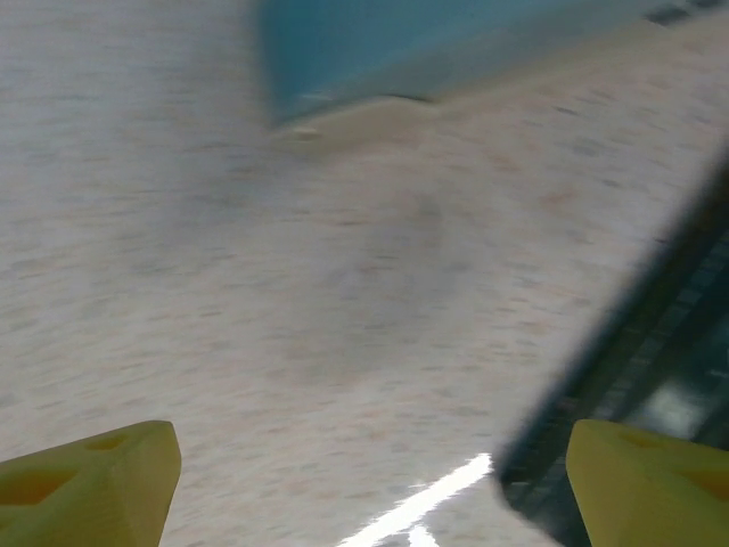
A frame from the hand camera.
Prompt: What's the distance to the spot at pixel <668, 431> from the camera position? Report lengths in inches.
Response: ~6.1 inches

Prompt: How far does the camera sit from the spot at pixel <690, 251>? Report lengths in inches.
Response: ~6.0 inches

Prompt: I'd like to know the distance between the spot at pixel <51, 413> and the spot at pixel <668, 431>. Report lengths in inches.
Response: ~9.3 inches

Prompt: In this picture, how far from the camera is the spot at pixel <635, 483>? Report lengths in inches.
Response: ~2.8 inches

